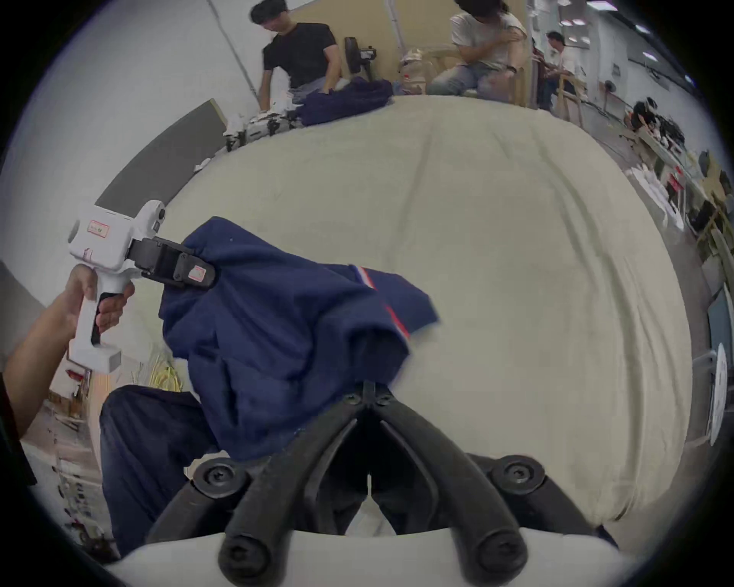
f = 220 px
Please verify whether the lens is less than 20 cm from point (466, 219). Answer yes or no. No
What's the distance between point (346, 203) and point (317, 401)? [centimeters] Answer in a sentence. The 3D distance between point (346, 203) and point (317, 401) comes to 28.3 cm.
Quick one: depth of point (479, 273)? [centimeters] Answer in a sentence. In camera coordinates, point (479, 273) has a depth of 22.2 cm.
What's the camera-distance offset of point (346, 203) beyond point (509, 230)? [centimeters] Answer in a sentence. Along the depth axis, point (346, 203) lies beyond point (509, 230) by 8.9 cm.
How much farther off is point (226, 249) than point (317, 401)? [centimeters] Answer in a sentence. The camera's distance to point (226, 249) is greater than its distance to point (317, 401) by 4.8 cm.
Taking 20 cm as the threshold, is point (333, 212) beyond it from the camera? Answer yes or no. Yes
